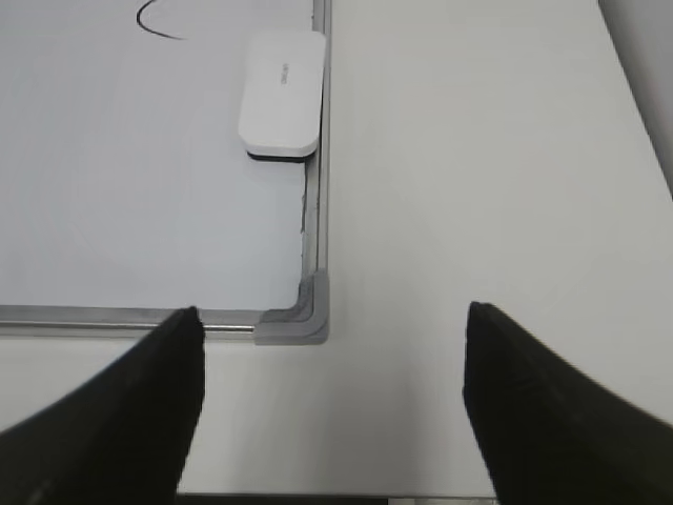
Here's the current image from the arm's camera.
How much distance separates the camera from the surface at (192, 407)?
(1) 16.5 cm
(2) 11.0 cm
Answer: 2
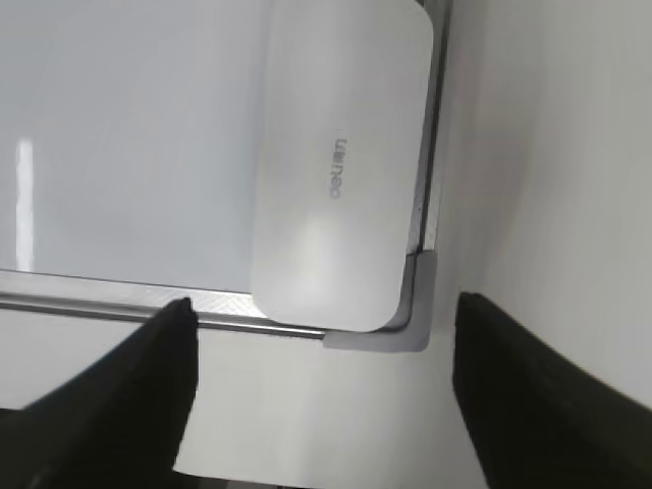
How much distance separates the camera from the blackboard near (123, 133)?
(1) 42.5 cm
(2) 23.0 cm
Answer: 2
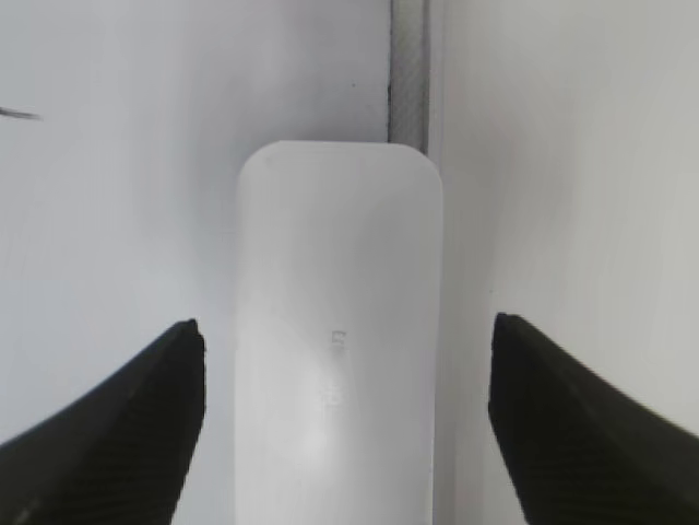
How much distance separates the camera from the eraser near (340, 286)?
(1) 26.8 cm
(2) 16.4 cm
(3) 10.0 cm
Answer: 2
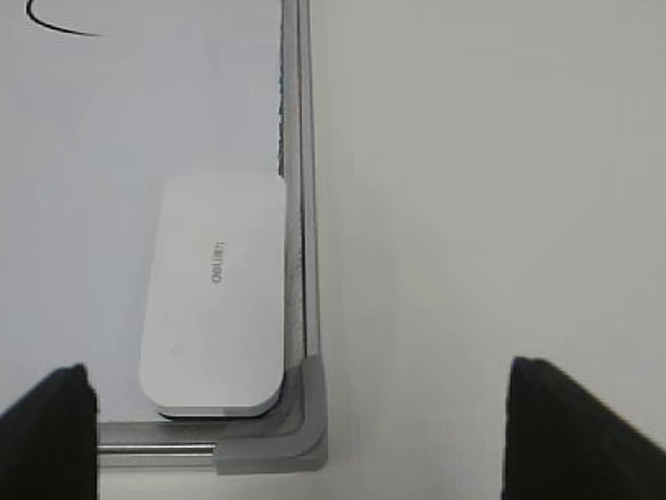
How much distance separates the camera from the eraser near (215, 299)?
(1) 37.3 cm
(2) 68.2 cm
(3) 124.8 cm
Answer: 1
